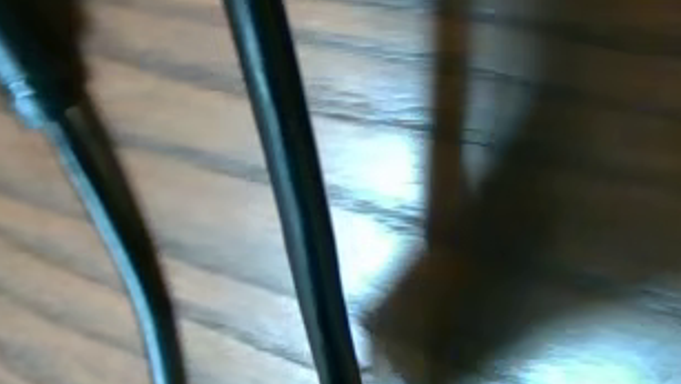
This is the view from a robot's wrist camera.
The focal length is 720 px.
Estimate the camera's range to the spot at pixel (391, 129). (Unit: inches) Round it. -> Looks like 3 inches.
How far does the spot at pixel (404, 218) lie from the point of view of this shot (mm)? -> 89 millimeters.
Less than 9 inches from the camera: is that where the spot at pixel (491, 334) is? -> Yes.
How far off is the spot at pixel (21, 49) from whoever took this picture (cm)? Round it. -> Maybe 9 centimeters.
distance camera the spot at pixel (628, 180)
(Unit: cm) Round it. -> 8 centimeters.
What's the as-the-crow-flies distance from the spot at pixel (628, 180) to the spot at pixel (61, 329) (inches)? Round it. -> The distance is about 4 inches.
